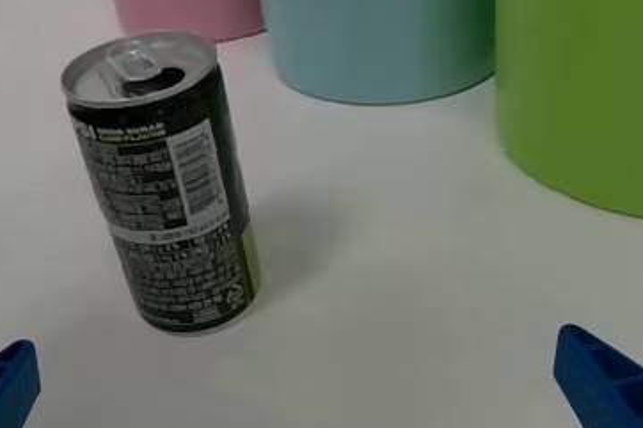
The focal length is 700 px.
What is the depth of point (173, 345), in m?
0.264
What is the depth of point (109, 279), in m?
0.300
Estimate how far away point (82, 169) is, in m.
0.375
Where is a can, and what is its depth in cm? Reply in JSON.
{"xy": [157, 137], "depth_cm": 21.8}
